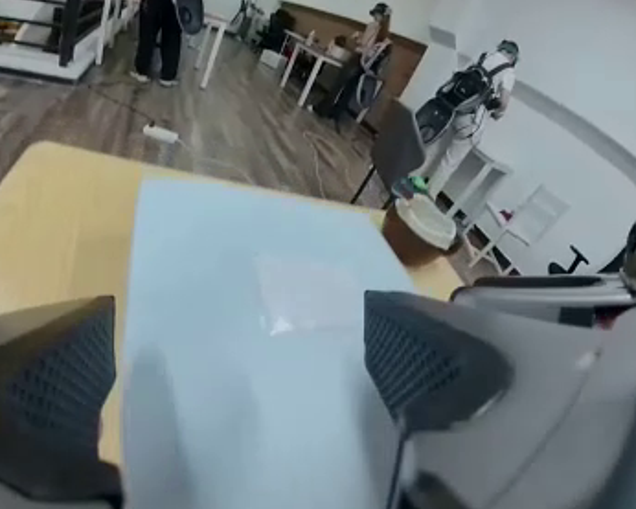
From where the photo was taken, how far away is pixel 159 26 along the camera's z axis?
1.529 meters

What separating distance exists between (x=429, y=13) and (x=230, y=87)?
294.9cm

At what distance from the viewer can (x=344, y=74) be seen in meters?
3.048

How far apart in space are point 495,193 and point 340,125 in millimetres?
2113

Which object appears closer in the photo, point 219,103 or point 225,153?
point 225,153

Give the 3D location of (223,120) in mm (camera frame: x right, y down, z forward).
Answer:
(-798, -1144, 2096)

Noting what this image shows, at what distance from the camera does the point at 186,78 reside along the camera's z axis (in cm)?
236.2

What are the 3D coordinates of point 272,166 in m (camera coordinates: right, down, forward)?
(-0.323, -0.648, 1.977)

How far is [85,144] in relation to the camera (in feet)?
3.583

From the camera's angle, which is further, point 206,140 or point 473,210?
point 473,210

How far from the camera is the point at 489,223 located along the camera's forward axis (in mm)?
3066

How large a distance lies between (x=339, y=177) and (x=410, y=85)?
6.377ft

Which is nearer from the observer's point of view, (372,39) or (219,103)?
(219,103)

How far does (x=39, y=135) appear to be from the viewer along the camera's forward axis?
92.2 centimetres

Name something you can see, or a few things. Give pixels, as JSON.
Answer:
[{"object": "sheet", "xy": [252, 324]}]

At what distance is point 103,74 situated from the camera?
1.577 m

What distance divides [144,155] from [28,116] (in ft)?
2.649

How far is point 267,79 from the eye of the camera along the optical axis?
382.2 cm
